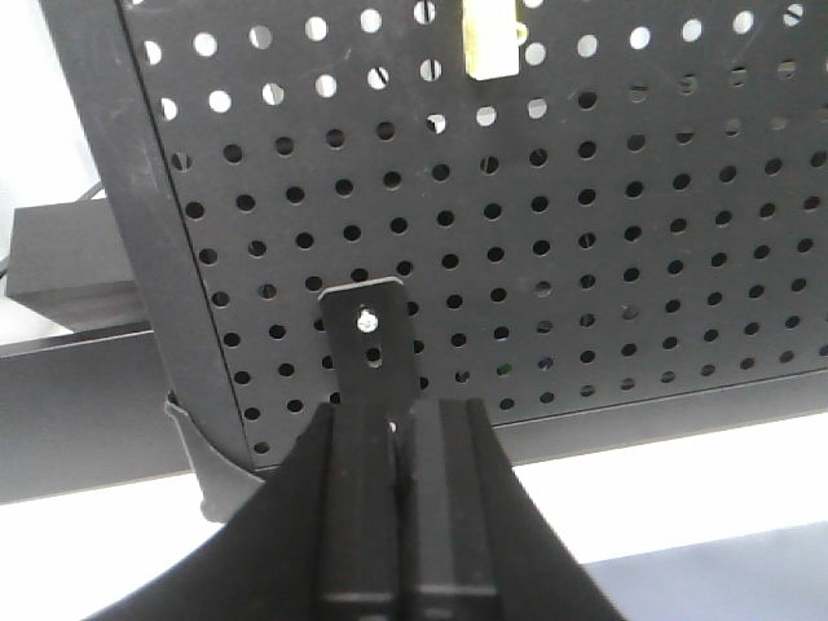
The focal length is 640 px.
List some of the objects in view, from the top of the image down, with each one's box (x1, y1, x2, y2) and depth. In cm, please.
- black perforated metal panel: [124, 0, 828, 467]; 21.4 cm
- yellow plastic part: [463, 0, 528, 80]; 16.9 cm
- dark gray box: [6, 199, 146, 331]; 25.4 cm
- gray metal bracket: [320, 278, 420, 422]; 22.2 cm
- black metal bracket: [96, 279, 622, 621]; 8.2 cm
- gray metal bracket: [164, 396, 264, 523]; 24.5 cm

